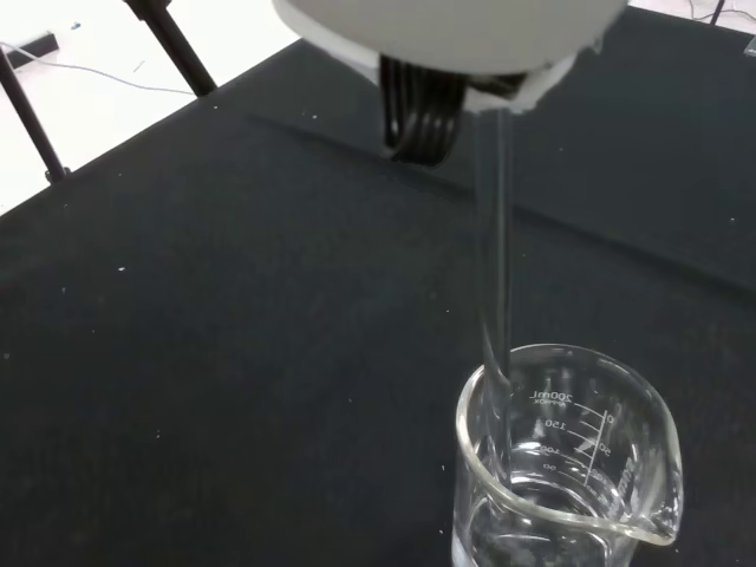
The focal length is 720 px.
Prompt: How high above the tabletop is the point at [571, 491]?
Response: Approx. 1.1 inches

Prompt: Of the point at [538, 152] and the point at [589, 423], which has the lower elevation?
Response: The point at [538, 152]

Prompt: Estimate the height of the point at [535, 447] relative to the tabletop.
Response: Approx. 1.7 inches

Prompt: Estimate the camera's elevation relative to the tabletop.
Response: Approx. 11.4 inches

